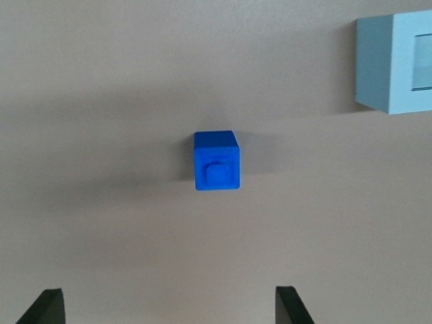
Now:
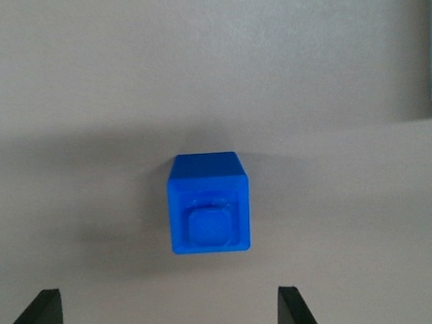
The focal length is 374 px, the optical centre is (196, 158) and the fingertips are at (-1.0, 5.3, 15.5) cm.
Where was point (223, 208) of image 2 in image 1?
[225, 164]
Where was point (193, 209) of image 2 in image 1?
[208, 165]
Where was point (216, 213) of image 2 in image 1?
[221, 167]
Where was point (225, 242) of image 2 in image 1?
[225, 183]
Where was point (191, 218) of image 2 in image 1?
[207, 170]
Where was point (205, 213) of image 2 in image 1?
[215, 167]
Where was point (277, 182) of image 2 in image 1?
[258, 149]
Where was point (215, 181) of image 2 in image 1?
[221, 149]
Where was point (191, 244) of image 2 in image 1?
[207, 184]
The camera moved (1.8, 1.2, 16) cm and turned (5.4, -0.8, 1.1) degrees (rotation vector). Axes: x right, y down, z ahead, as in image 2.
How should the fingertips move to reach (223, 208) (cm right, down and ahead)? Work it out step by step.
Match in image 1: (225, 164)
Lens distortion: small
Without the rotation = (225, 164) rotated by (-5.4, 0.8, -1.1) degrees = (231, 199)
Shift in y = 199 - 208 = -9 px, too small to triangulate
Estimated depth: about 20.6 cm
Right of the camera = (x - centre x) * depth / focal length = (223 - 196) * 20.6 / 374 = 1.5 cm
Down from the camera = (y - centre y) * depth / focal length = (208 - 158) * 20.6 / 374 = 2.8 cm
Offset = (right, down, depth) - fingertips = (1.5, 2.8, 20.6) - (-1.0, 5.3, 15.5) = (2.5, -2.5, 5.1) cm
Would the fingertips close on that exact spot? no
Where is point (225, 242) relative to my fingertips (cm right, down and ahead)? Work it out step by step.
Match in image 1: (225, 183)
Lens distortion: small
Without the rotation = (225, 183) rotated by (-5.4, 0.8, -1.1) degrees = (231, 218)
Shift in y = 218 - 242 = -24 px
Pixels from centre = 218 - 158 = 60 px
Depth = (focal length * move down - pixels from centre * move ahead) / shift = (374 * 1.2 - 60 * 16) / (-24) = (448.8 - 960) / (-24) = -511.2 / (-24) = 21.3 cm
Right of the camera = (x - centre x) * depth / focal length = (225 - 196) * 21.3 / 374 = 1.7 cm
Down from the camera = (y - centre y) * depth / focal length = (242 - 158) * 21.3 / 374 = 4.8 cm
Offset = (right, down, depth) - fingertips = (1.7, 4.8, 21.3) - (-1.0, 5.3, 15.5) = (2.7, -0.5, 5.8) cm
Would the fingertips close on that exact spot? no
